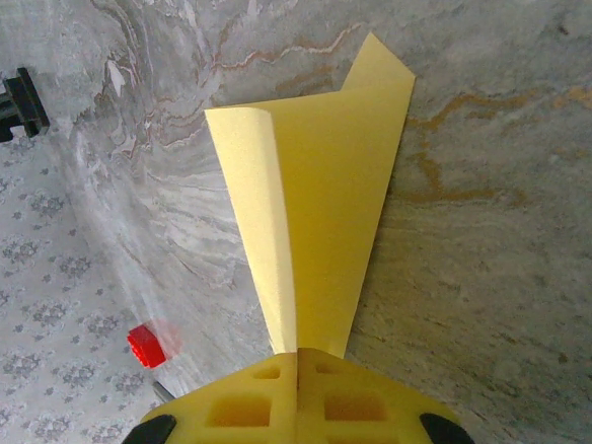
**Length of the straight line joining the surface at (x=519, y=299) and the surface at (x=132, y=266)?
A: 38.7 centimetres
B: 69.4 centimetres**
A: 38.7 centimetres

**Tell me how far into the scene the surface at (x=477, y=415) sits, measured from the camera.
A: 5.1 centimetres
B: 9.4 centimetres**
B: 9.4 centimetres

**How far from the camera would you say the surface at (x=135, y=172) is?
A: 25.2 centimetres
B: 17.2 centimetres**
A: 25.2 centimetres

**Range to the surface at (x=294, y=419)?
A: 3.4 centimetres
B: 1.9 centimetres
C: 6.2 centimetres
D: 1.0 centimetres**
C: 6.2 centimetres

